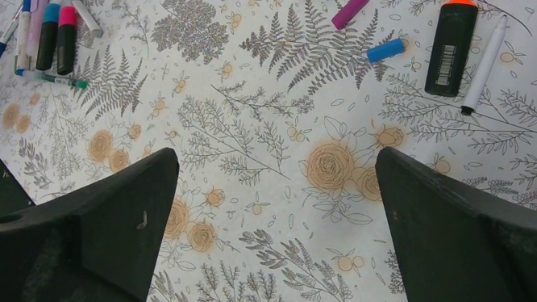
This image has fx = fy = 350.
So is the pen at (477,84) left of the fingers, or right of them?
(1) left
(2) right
2
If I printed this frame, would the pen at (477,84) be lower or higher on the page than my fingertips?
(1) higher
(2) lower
1
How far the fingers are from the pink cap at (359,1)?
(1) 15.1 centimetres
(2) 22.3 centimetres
2
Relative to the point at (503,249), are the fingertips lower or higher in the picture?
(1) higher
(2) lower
1
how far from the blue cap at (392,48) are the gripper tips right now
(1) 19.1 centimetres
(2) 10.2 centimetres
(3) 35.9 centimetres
1
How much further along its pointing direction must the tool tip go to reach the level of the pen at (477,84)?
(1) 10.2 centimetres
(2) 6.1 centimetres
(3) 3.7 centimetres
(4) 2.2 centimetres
1
